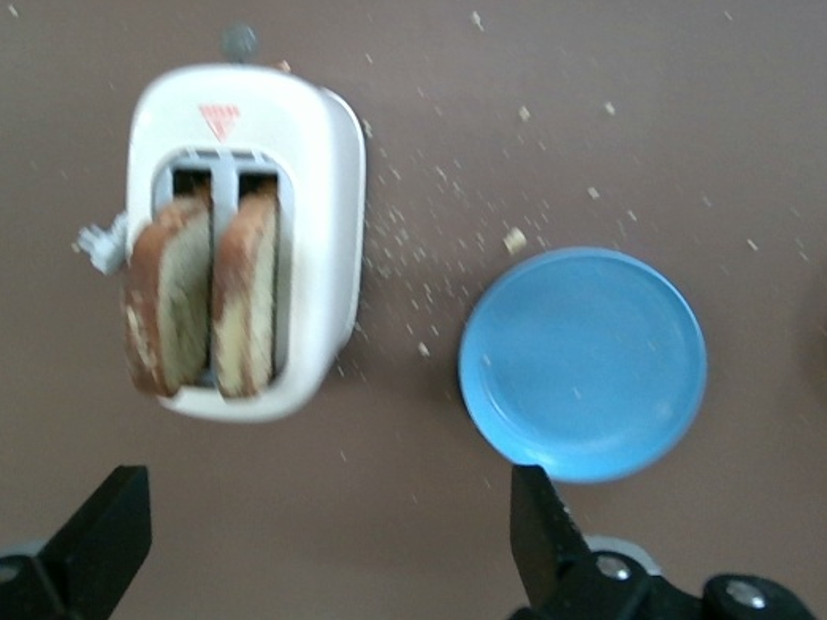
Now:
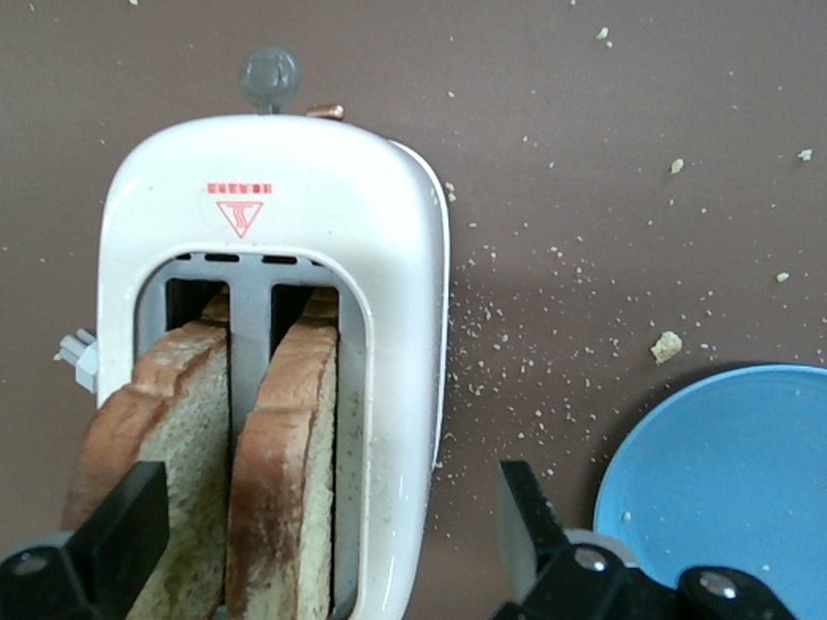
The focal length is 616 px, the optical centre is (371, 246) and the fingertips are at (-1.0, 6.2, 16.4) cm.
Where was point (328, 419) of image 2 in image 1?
[270, 245]
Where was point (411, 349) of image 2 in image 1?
[322, 211]
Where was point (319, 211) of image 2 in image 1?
[267, 125]
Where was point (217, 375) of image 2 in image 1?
[204, 226]
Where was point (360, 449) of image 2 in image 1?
[290, 272]
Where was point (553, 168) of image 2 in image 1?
[439, 113]
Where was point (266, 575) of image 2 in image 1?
[233, 297]
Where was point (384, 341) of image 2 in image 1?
[305, 205]
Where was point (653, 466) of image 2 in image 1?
[504, 324]
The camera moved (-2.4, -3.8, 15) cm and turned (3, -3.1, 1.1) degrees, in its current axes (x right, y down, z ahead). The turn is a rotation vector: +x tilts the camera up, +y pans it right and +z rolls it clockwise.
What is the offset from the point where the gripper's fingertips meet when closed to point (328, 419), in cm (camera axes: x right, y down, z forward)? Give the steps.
In image 1: (270, 245)
Lens distortion: small
Corrected for the turn = (270, 245) rotated by (-3, 3.1, -1.1) degrees = (304, 279)
Shift in y = 279 - 419 = -140 px
Pixels from centre = 279 - 246 = 33 px
Depth = (focal length * move down - pixels from centre * move ahead) / shift = (616 * (-3.8) - 33 * 15) / (-140) = (-2340.8 - 495) / (-140) = -2835.8 / (-140) = 20.3 cm
Right of the camera = (x - centre x) * depth / focal length = (328 - 371) * 20.3 / 616 = -1.4 cm
Down from the camera = (y - centre y) * depth / focal length = (419 - 246) * 20.3 / 616 = 5.7 cm
Offset = (right, down, depth) - fingertips = (-1.4, 5.7, 20.3) - (-1.0, 6.2, 16.4) = (-0.4, -0.5, 3.9) cm
Between the fingers? no
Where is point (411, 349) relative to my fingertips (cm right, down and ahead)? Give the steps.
In image 1: (322, 211)
Lens distortion: small
Corrected for the turn = (322, 211) rotated by (-3, 3.1, -1.1) degrees = (355, 244)
Shift in y = 244 - 349 = -105 px
Pixels from centre = 244 - 246 = -2 px
Depth = (focal length * move down - pixels from centre * move ahead) / shift = (616 * (-3.8) - (-2) * 15) / (-105) = (-2340.8 - (-30)) / (-105) = -2310.8 / (-105) = 22.0 cm
Right of the camera = (x - centre x) * depth / focal length = (411 - 371) * 22.0 / 616 = 1.4 cm
Down from the camera = (y - centre y) * depth / focal length = (349 - 246) * 22.0 / 616 = 3.7 cm
Offset = (right, down, depth) - fingertips = (1.4, 3.7, 22.0) - (-1.0, 6.2, 16.4) = (2.4, -2.5, 5.6) cm
Between the fingers? no
